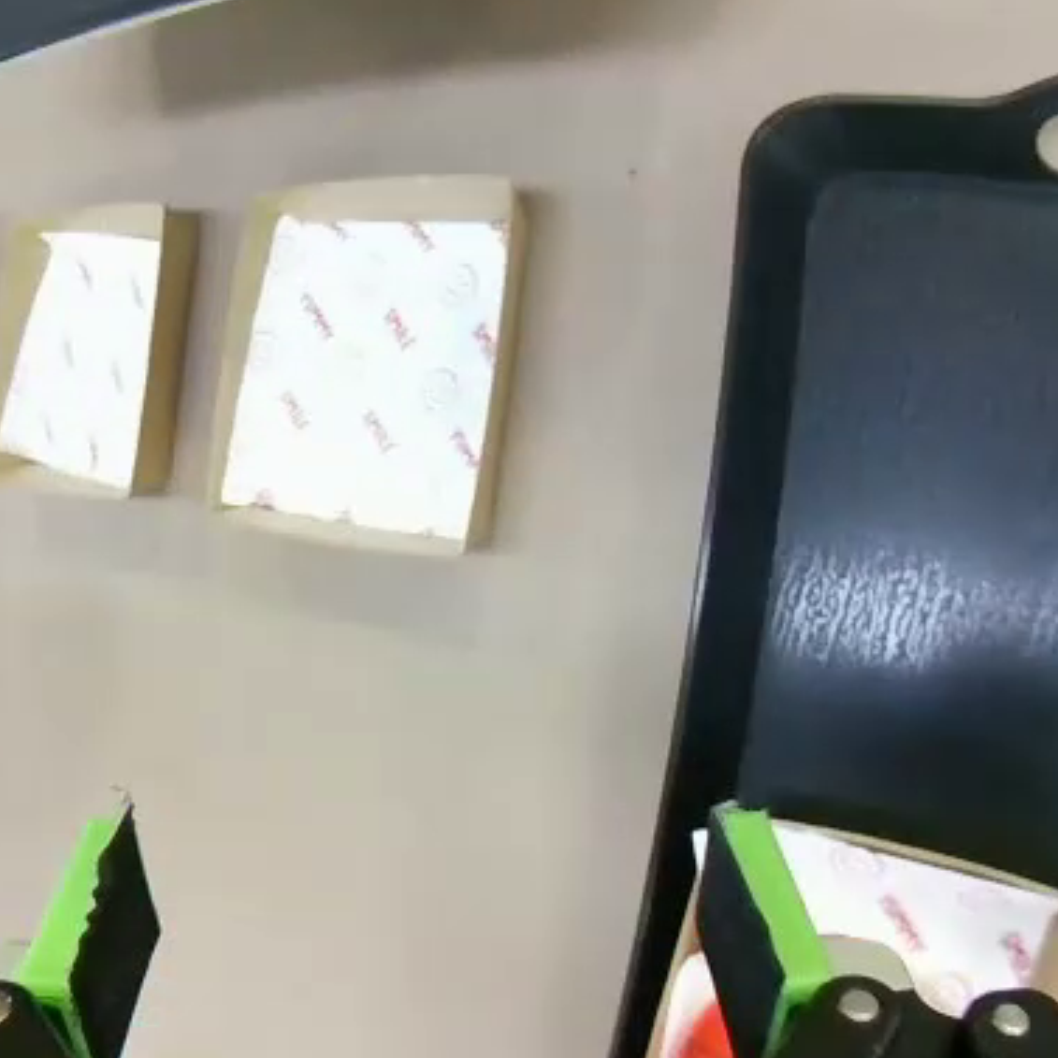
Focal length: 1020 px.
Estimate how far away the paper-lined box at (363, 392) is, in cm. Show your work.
True span: about 15.2 cm
Opposite edges: (345, 540), (390, 181)
Span in pixels = sqrt((390 - 345)^2 + (540 - 181)^2) = 362 px
Distance = focal length * true span / span in pixels = 1020 * 15.2 / 362 = 42.8 cm
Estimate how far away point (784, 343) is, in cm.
32.3
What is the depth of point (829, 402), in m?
0.32
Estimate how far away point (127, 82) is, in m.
0.52
